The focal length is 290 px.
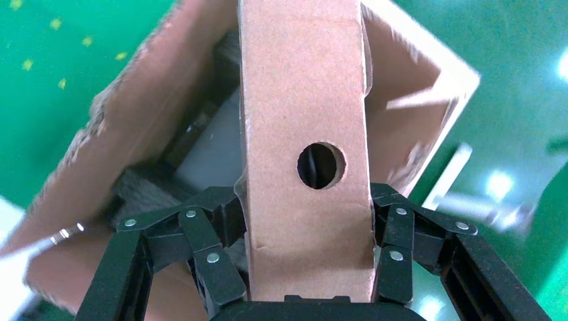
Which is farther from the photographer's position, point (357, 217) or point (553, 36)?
point (553, 36)

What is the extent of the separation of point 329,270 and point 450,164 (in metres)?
0.567

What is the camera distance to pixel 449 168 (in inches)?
23.11

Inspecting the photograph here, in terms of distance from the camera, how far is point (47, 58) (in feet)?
1.494

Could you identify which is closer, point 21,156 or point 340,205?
point 340,205

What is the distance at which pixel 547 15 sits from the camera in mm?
582

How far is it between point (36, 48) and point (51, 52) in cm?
2.2

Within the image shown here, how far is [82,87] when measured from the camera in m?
0.467

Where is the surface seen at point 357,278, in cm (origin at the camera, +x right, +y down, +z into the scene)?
(2.9, 4.7, 11.8)

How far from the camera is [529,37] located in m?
0.581

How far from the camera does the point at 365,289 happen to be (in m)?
0.118

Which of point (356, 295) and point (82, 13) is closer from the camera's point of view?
point (356, 295)

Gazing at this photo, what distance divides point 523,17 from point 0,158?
97.2cm

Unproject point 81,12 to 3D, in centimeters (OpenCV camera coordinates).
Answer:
(-32.2, -23.9, 45.5)

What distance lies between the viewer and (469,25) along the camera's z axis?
0.561m

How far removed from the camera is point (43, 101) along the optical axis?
1.512 feet

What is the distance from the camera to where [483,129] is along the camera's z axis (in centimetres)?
58.8

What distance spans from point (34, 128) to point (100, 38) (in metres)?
0.178

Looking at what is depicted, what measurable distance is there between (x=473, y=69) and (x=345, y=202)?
1.989 feet

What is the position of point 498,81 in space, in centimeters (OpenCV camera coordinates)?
(42.5, -16.6, 58.0)
